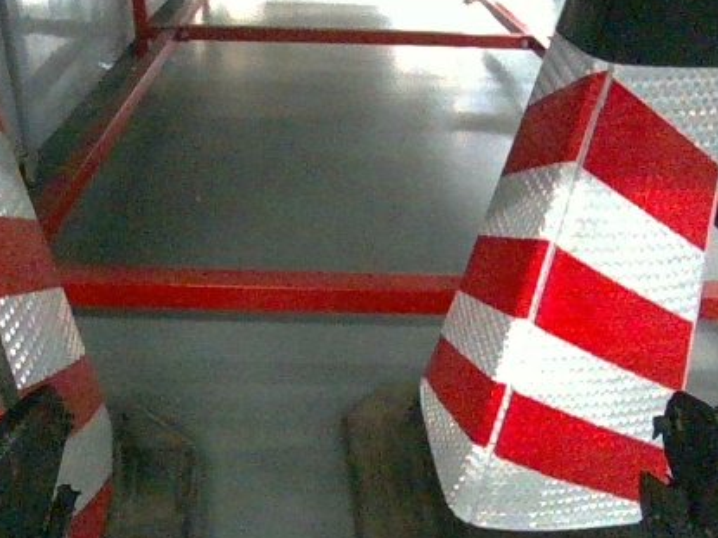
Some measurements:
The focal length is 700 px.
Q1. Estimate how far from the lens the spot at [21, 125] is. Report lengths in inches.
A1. 45.2 in

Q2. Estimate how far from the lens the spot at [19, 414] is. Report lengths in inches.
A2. 3.9 in

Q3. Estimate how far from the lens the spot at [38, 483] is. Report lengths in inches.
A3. 3.7 in

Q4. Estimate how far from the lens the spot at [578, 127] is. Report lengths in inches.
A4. 19.1 in

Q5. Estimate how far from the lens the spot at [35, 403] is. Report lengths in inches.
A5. 4.3 in

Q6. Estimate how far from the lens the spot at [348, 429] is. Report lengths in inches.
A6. 31.5 in

